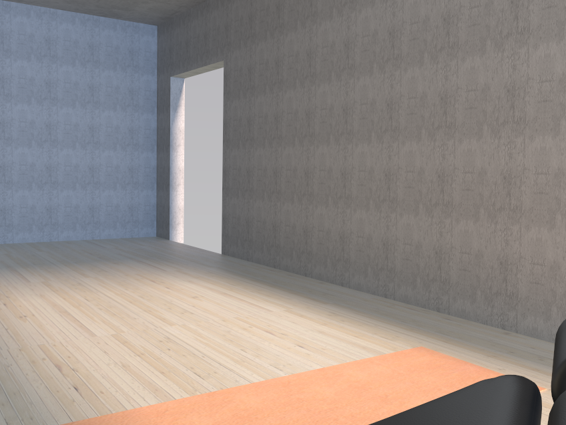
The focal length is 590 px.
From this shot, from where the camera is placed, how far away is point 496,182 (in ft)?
11.3

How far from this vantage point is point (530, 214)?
10.7ft

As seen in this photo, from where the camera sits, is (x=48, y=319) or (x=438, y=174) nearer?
(x=48, y=319)

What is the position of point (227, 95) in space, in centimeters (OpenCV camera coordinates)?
(-58, -123, 622)

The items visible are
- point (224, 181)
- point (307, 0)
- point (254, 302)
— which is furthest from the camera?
point (224, 181)

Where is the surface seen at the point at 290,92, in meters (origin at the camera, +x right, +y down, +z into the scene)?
(0.07, -1.06, 5.23)

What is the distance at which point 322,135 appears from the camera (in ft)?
15.9

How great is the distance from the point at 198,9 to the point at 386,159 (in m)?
3.59

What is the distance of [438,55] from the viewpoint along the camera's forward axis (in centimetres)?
379

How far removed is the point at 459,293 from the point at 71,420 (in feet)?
8.00

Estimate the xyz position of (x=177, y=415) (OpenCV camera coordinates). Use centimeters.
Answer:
(-38, 74, 218)

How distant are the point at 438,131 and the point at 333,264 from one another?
1.47 meters

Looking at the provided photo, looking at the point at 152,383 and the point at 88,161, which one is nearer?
the point at 152,383

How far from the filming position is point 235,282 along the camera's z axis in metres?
4.79

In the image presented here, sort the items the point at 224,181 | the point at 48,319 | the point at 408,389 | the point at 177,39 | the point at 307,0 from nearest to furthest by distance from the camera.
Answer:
the point at 408,389 < the point at 48,319 < the point at 307,0 < the point at 224,181 < the point at 177,39

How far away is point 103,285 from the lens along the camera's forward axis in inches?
181

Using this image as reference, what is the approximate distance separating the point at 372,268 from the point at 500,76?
1.67 meters

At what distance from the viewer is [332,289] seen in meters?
4.57

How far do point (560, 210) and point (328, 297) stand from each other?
1737 mm

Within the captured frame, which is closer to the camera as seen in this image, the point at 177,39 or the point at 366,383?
the point at 366,383

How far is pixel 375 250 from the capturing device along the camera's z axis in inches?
171

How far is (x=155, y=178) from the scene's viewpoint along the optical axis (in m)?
7.92

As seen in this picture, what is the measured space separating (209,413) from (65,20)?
629cm
